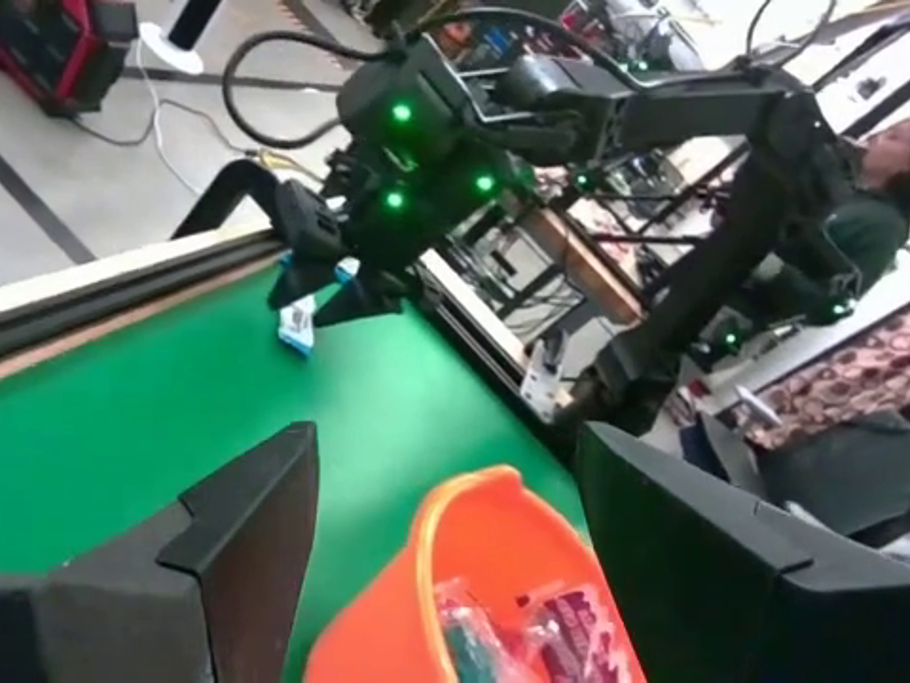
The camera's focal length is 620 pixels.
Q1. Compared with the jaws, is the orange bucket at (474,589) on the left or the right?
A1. right

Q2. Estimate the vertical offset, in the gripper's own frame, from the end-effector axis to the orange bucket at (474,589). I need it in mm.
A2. down: 197

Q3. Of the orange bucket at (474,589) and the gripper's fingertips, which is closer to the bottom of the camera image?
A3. the orange bucket at (474,589)

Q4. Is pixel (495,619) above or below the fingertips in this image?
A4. below

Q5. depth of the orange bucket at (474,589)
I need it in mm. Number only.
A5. 354

